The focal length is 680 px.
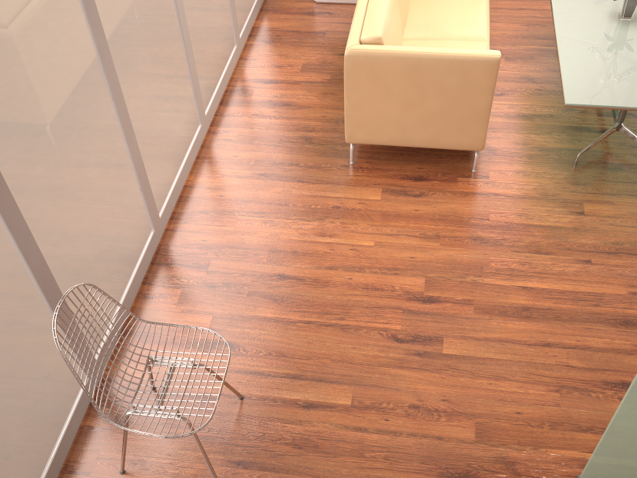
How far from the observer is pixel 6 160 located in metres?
2.50

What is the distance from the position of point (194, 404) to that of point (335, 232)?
1350 mm

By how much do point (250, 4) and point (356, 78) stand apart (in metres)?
2.06

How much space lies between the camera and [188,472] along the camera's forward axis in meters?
2.95

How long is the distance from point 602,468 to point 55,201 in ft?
8.25

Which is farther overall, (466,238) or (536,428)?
(466,238)

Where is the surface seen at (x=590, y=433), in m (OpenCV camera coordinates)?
(1.24, 0.88, 3.00)

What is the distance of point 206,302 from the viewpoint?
12.0 feet

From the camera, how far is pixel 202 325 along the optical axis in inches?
140

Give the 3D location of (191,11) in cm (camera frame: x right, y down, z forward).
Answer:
(-78, -139, 432)

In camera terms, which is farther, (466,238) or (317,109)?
(317,109)

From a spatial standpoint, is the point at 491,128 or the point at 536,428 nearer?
the point at 536,428

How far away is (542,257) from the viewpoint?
380cm

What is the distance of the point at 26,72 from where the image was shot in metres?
2.60

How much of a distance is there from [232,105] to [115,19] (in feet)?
5.65

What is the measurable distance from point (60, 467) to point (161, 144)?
186cm

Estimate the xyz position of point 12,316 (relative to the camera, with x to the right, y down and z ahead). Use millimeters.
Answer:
(-1159, 293, 2567)

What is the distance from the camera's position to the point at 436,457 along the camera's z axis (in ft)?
9.67

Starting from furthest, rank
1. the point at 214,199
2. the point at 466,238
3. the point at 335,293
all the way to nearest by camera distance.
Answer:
the point at 214,199 → the point at 466,238 → the point at 335,293

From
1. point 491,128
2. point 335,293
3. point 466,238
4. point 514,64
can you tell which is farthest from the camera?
point 514,64

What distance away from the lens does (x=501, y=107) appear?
4.83 metres

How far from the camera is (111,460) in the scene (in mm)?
3010

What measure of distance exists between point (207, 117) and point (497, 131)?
6.46ft
